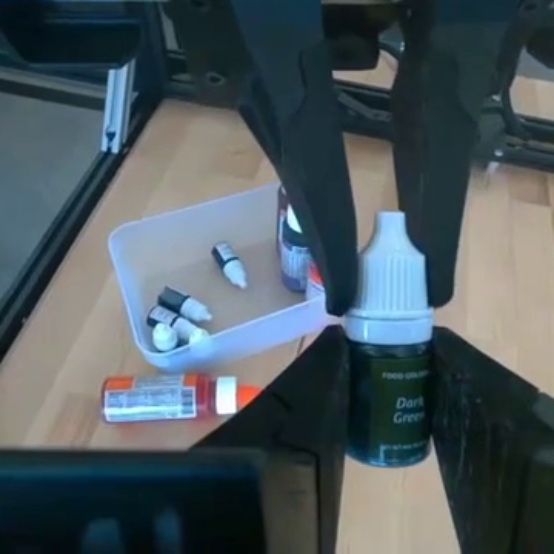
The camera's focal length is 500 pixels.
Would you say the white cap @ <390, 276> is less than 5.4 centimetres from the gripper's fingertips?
yes
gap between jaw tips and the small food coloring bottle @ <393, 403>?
The fingertips are 1.5 centimetres from the small food coloring bottle @ <393, 403>.
